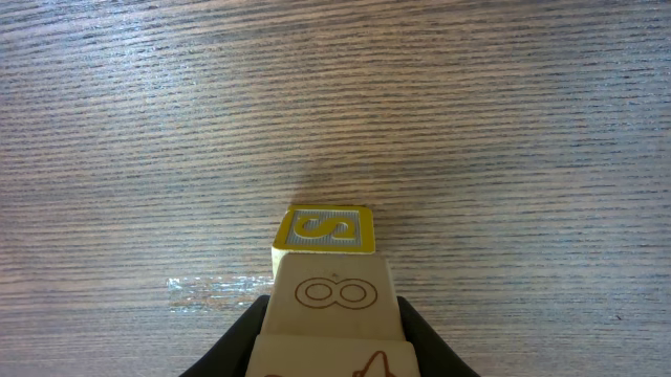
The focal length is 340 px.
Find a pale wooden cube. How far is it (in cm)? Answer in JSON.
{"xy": [287, 355], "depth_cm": 6.5}
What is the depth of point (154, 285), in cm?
14.3
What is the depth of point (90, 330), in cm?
15.5
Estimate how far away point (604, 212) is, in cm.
11.9
